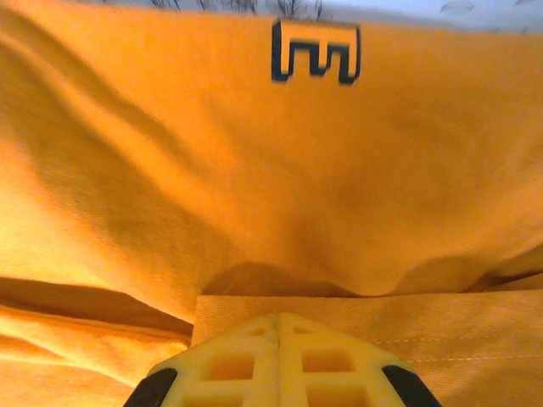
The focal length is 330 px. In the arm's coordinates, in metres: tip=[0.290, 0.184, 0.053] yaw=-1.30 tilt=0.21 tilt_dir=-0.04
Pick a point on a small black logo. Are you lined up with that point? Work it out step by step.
Small black logo: at (325, 40)
Going straight down, the gripper lands at: (274, 305)
Gap right in the image: about 0.016 m
Gap up in the image: about 0.079 m
Image right, in the arm's axes = (cos(yaw), sin(yaw)) = (cos(-1.30), sin(-1.30)) = (0.267, -0.964)
Image up, in the arm's axes = (-sin(yaw), cos(yaw)) = (0.964, 0.267)
Move = gap right * image right + gap up * image up = 0.016 * (0.267, -0.964) + 0.079 * (0.964, 0.267) = (0.080, 0.006) m
Goal = tip + move = (0.290, 0.184) + (0.080, 0.006) = (0.370, 0.190) m
Distance to move = sqrt(0.080^2 + 0.006^2) = 0.080 m
Lined up (within 0.02 m)? 0.080 >= 0.02, so no
